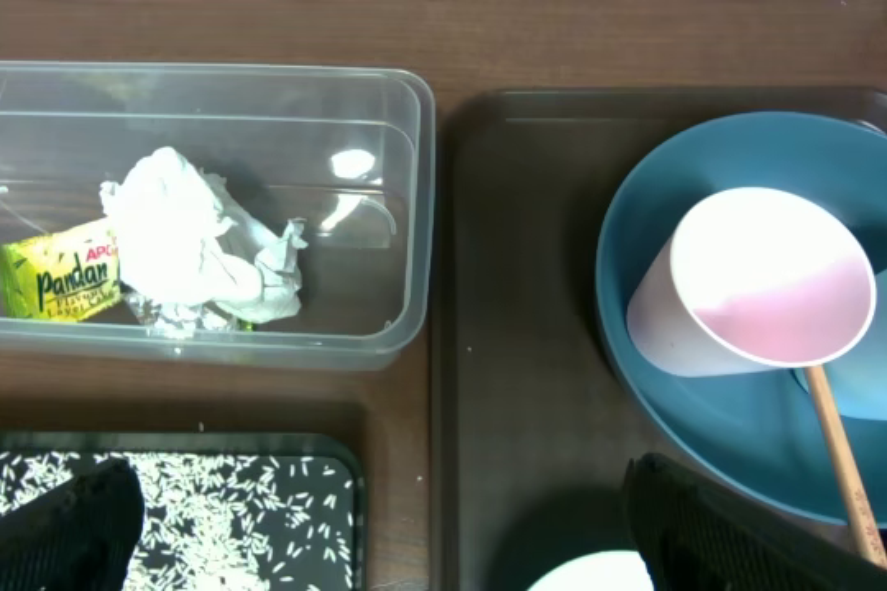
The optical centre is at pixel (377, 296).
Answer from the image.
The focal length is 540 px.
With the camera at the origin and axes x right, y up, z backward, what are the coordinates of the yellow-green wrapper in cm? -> (-18.6, 1.6, -30.8)
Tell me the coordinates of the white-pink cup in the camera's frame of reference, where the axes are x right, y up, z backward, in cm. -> (18.4, -0.3, -26.0)
